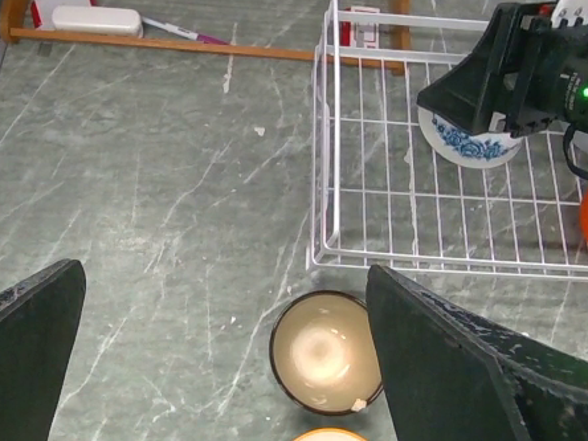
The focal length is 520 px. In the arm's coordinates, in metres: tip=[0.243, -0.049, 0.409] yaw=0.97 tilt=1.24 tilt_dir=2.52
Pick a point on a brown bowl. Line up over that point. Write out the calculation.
Brown bowl: pixel (325, 351)
Spot straight below the gripper: (210, 370)
Offset right in the picture ≈ 0.116 m
Offset up in the picture ≈ 0.019 m
Picture right, in the arm's axes = (cos(yaw), sin(yaw)) = (cos(0.97), sin(0.97)) = (0.565, 0.825)
Picture up, in the arm's axes = (-sin(yaw), cos(yaw)) = (-0.825, 0.565)
Move = offset right * picture right + offset up * picture up = 0.116 * (0.565, 0.825) + 0.019 * (-0.825, 0.565) = (0.050, 0.106) m
Goal = tip + move = (0.243, -0.049) + (0.050, 0.106) = (0.293, 0.057) m
Length of the move = sqrt(0.050^2 + 0.106^2) = 0.117 m
Lined up to begin with (within 0.02 m)? 0.117 >= 0.02, so no
